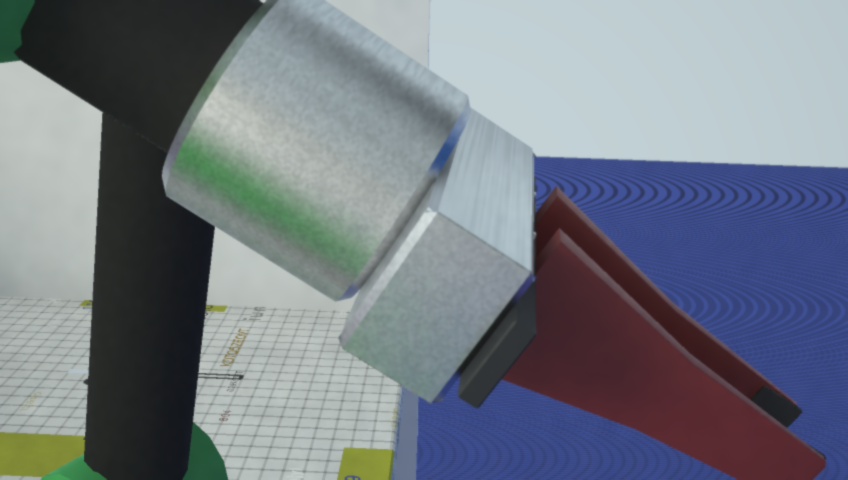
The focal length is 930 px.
If I'm looking through this camera, how far away is the spot at pixel x=626, y=432? approx. 216.7 centimeters
If I'm looking through this camera, how far away is the spot at pixel x=764, y=314? approx. 285.1 centimeters
If I'm looking through this camera, how far away is the spot at pixel x=487, y=317? approx. 21.1 centimeters
